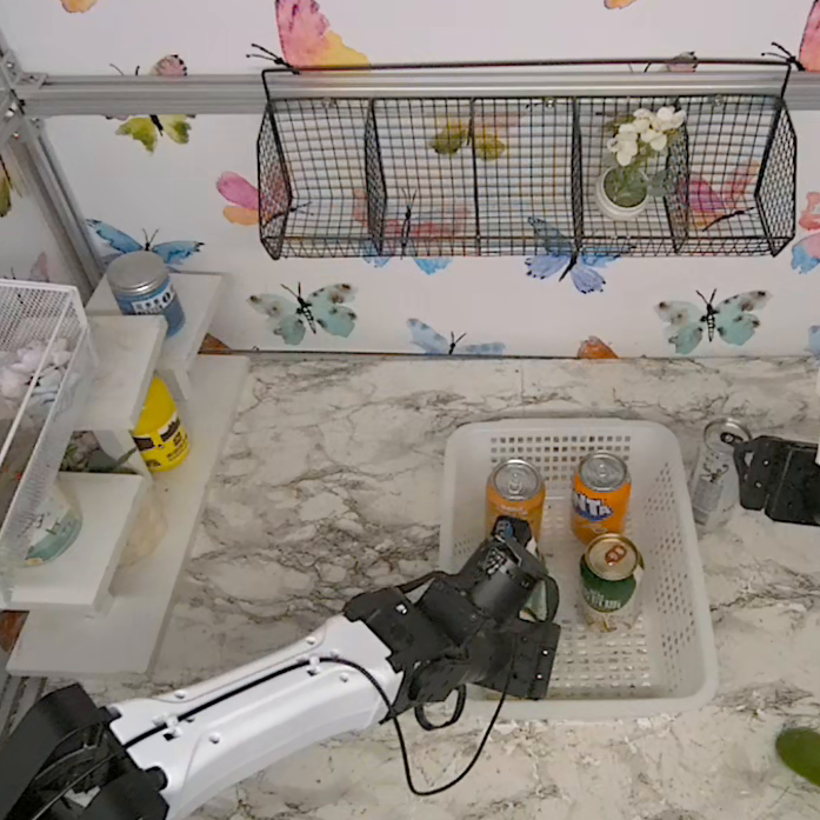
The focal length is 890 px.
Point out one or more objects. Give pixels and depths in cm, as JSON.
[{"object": "green leaf", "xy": [805, 747], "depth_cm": 87.8}, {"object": "white flowers in vase", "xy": [622, 188], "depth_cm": 97.4}]
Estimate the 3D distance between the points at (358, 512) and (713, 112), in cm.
61.0
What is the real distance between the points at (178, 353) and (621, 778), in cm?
67.4
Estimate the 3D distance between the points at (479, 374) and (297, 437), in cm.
26.2
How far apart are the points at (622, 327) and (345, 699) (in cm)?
78.8
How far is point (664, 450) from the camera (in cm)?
100.9
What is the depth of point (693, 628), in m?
0.87
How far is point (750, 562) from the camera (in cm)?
102.6
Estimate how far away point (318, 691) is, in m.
0.54
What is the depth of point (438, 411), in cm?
117.7
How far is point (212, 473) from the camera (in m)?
1.09
